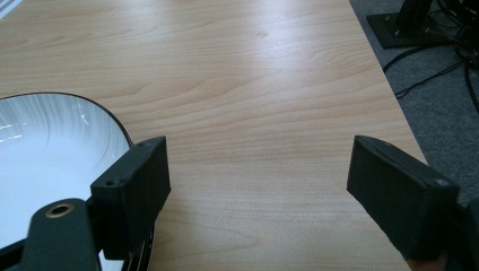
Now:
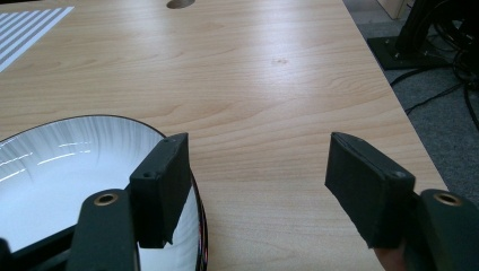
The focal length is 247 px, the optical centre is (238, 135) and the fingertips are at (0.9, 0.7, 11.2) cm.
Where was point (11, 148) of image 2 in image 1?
out of view
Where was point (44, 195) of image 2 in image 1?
out of view
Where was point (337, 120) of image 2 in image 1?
[316, 96]
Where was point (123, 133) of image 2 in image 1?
[73, 113]
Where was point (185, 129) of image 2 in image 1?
[152, 108]
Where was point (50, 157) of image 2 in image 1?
out of view
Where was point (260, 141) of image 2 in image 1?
[231, 120]
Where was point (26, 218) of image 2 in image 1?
out of view
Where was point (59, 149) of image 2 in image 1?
[4, 130]
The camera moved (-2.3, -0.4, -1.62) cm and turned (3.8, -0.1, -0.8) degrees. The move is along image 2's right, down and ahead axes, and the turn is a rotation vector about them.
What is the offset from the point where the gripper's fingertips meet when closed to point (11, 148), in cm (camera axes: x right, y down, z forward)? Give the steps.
Same point in image 1: out of view, so can't triangulate
Depth by eye ≈ 16.2 cm
Right of the camera ≈ -15.1 cm
Down from the camera ≈ 0.9 cm
From the fingertips = (right, down, depth) - fingertips = (-15.1, 0.9, 16.2) - (0.9, 0.7, 11.2) = (-16.0, 0.2, 5.0) cm
If I closed now, would that point be between the fingertips? no
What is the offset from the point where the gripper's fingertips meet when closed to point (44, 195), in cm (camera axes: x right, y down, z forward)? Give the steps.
Same point in image 1: out of view, so can't triangulate
Depth by eye ≈ 16.9 cm
Right of the camera ≈ -13.5 cm
Down from the camera ≈ 4.2 cm
From the fingertips = (right, down, depth) - fingertips = (-13.5, 4.2, 16.9) - (0.9, 0.7, 11.2) = (-14.4, 3.5, 5.7) cm
If I closed now, would that point be between the fingertips? no
